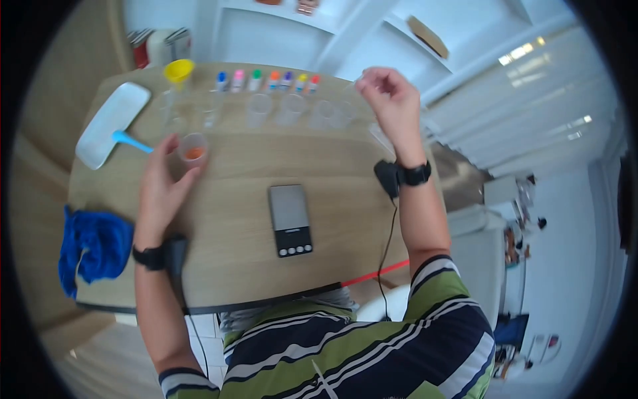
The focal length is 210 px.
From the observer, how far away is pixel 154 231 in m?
0.220

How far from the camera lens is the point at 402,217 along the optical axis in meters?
0.371

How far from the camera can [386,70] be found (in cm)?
24.7

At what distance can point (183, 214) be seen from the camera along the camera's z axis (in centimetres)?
26.8

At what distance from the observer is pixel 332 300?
0.481 metres

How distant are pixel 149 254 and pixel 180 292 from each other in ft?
0.329

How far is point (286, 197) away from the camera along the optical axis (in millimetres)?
402

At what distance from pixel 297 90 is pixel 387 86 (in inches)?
10.00

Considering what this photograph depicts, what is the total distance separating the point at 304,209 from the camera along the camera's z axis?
1.344 ft

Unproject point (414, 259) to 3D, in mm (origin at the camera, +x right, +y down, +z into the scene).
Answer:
(197, 122, 388)

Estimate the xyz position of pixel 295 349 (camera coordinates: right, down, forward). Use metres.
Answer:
(-0.041, 0.236, 0.263)

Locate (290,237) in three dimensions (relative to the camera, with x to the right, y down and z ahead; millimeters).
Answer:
(-58, 68, 387)

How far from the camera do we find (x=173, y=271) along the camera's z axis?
25.5 centimetres

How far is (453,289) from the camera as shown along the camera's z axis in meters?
0.255
